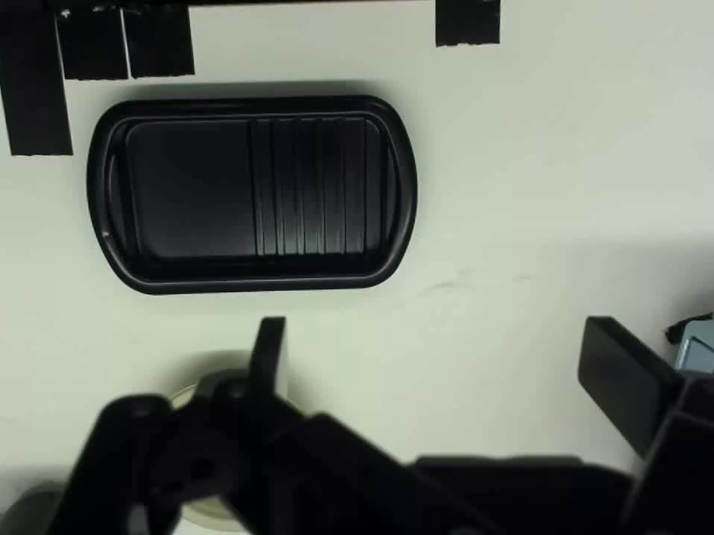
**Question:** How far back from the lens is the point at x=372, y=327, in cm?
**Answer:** 49.1 cm

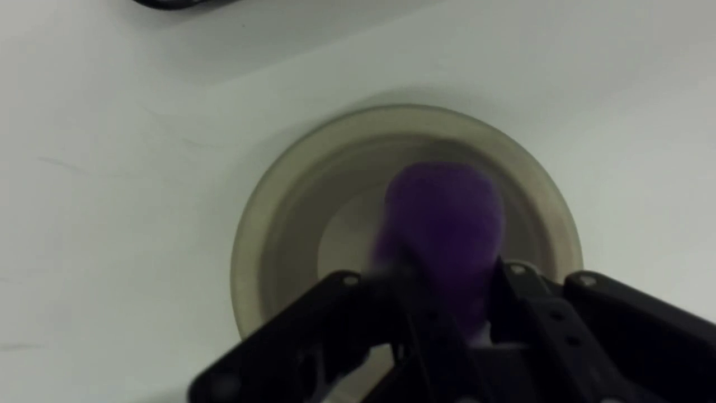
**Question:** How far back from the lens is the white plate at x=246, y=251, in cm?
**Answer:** 21.8 cm

